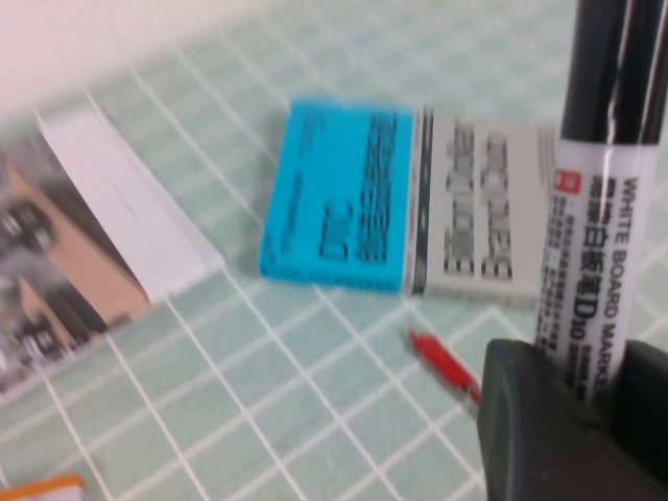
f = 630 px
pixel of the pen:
(x=592, y=251)
